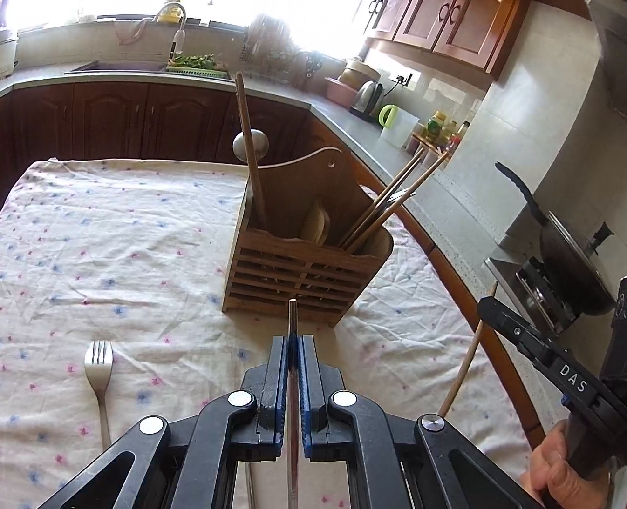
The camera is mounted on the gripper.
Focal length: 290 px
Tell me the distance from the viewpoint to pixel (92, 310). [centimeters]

Pixel (92, 310) sits about 22.9 cm away.

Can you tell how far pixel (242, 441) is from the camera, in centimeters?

6.3 cm or so.

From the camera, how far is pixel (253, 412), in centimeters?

7.3 cm or so.

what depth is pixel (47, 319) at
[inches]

That's 7.6 in.

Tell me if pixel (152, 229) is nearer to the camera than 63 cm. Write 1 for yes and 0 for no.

1

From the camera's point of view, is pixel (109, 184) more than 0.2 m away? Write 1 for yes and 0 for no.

1

